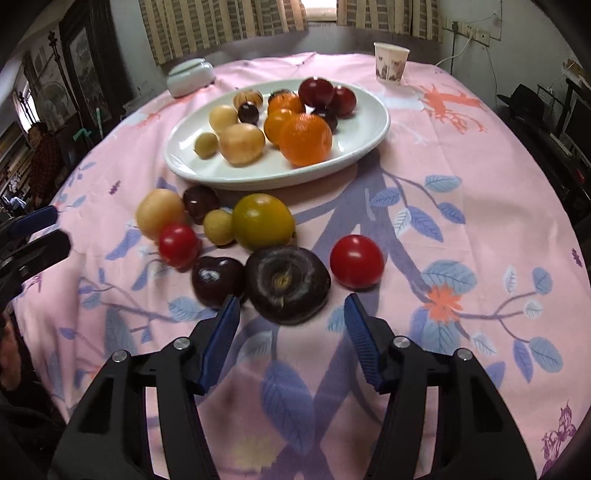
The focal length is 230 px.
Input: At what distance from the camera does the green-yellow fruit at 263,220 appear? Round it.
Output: 0.13 m
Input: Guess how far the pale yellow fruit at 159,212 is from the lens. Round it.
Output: 0.15 m
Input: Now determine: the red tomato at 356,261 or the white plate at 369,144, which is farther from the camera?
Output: the white plate
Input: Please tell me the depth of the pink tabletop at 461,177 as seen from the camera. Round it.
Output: 0.17 m
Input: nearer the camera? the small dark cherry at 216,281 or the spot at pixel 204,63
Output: the small dark cherry at 216,281
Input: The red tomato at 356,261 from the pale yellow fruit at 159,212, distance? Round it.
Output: 0.14 m
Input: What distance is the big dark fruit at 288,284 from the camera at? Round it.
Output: 0.12 m
